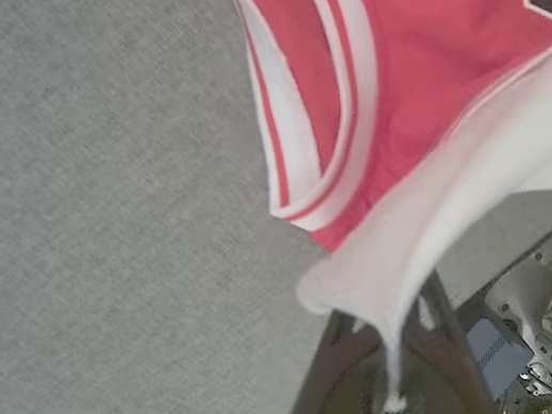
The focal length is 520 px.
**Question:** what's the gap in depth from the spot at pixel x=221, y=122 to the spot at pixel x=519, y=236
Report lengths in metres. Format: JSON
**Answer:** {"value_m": 0.043}

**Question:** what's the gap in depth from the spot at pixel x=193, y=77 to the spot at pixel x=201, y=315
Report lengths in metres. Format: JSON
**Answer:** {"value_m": 0.035}

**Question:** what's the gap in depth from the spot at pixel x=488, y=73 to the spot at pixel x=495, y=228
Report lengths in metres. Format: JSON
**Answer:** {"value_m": 0.040}

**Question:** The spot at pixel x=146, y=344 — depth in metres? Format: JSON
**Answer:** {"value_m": 0.235}

